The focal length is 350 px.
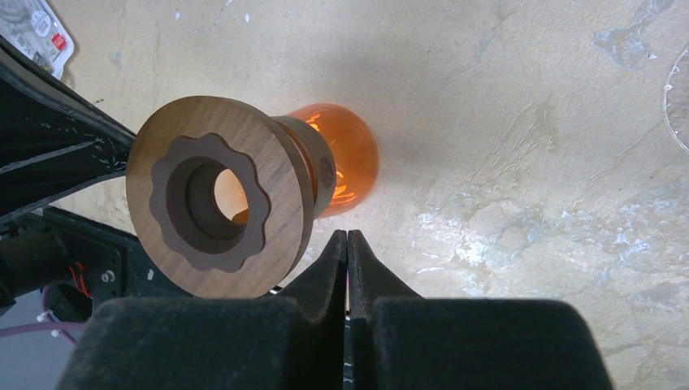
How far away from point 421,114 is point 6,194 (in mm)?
237

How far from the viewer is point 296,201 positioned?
5.91 inches

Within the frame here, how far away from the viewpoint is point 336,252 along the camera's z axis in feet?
0.373

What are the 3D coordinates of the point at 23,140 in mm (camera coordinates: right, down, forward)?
(-130, -24, 139)

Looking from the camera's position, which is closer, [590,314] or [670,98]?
[670,98]

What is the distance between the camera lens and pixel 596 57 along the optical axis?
22.3cm

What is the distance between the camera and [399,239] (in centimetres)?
29.1

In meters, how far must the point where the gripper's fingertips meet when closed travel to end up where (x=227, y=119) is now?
0.073

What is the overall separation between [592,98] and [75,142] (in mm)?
293

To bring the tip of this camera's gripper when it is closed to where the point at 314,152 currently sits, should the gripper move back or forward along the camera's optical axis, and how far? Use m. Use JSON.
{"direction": "forward", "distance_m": 0.038}

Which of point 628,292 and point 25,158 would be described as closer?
point 25,158

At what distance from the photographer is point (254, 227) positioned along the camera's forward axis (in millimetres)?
158

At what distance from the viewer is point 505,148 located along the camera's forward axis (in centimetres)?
25.1

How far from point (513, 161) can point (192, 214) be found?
212 mm

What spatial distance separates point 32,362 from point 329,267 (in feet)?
2.063

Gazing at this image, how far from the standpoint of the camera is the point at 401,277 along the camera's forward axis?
0.298 meters

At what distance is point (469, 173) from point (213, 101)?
0.608ft

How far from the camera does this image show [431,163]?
26.9 cm

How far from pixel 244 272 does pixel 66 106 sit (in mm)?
100

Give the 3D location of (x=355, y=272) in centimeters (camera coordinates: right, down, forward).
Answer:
(0.1, 2.0, 9.7)

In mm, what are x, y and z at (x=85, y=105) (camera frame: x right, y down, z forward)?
(-120, -43, 158)

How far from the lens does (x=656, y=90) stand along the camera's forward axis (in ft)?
0.712

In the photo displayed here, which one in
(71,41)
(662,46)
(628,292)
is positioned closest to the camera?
(662,46)

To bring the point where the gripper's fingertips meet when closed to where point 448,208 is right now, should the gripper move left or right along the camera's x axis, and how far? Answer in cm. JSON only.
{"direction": "right", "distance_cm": 7.7}

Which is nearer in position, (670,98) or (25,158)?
(25,158)

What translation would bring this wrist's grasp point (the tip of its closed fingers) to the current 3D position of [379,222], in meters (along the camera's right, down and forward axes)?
(0.025, 0.003, 0.143)

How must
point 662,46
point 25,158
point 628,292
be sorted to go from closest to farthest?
point 25,158 < point 662,46 < point 628,292
